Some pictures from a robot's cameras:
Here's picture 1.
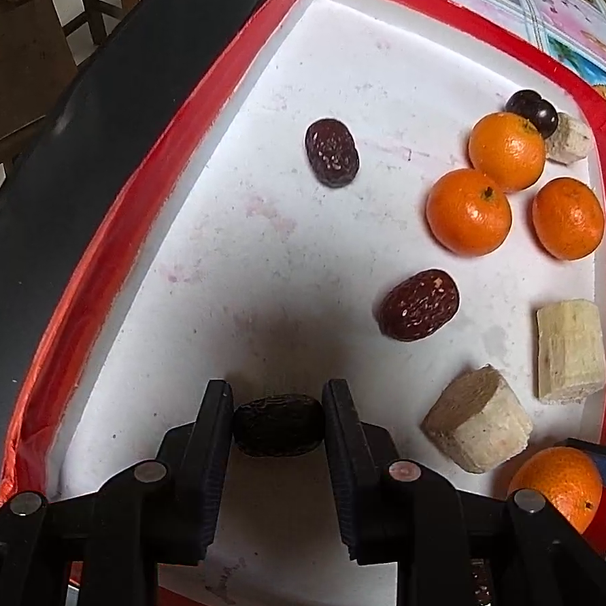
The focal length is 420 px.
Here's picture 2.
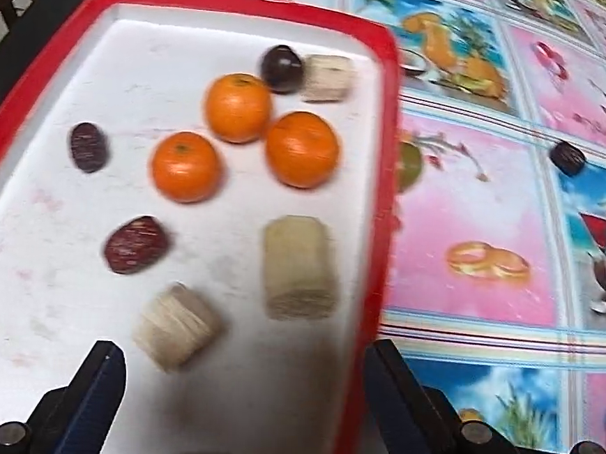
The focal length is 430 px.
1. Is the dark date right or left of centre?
left
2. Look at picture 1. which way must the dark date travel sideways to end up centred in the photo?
left
